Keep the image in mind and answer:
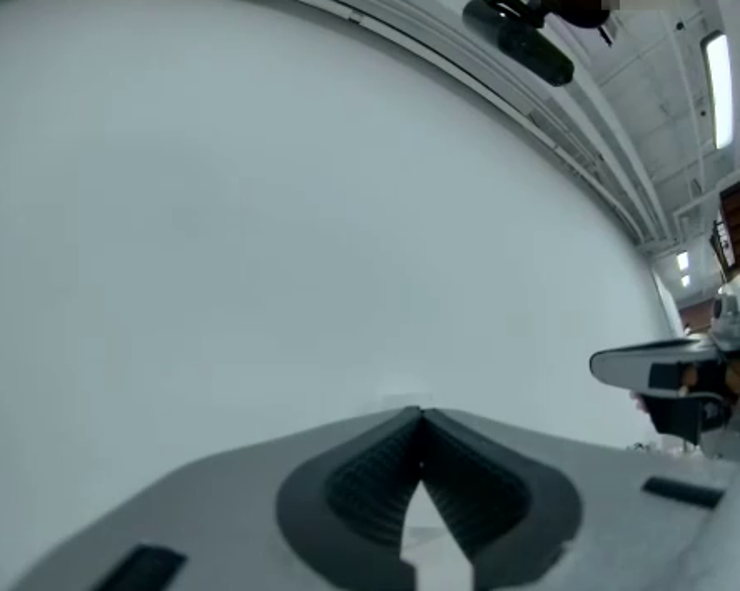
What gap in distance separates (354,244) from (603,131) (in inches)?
76.57

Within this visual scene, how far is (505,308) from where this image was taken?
56.8 cm

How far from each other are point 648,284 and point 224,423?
3724mm

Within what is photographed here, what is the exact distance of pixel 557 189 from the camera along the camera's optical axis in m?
1.116

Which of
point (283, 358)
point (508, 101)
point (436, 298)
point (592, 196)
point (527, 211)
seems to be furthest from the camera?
point (592, 196)

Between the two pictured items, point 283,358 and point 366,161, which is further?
point 366,161

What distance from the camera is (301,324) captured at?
14.88 inches

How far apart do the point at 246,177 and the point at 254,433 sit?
1.327 ft

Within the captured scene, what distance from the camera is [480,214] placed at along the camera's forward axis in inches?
26.13

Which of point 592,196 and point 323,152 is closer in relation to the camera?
point 323,152

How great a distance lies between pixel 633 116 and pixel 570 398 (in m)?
2.176

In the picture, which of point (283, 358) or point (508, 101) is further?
point (508, 101)

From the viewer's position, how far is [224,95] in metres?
0.453

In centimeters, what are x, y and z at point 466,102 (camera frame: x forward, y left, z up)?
(98.6, -43.8, 96.5)

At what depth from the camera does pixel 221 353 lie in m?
0.325

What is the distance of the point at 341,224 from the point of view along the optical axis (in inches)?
18.27

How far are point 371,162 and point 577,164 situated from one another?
1.671 metres

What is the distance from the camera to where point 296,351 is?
363 millimetres

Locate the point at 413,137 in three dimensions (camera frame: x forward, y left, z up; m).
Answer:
(0.663, -0.113, 0.471)

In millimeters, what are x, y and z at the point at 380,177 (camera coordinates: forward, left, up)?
(546, -16, 270)

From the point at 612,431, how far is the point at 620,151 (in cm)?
194.6

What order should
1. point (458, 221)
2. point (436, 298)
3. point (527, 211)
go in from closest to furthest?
point (436, 298), point (458, 221), point (527, 211)

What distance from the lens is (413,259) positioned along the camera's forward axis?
0.503 m
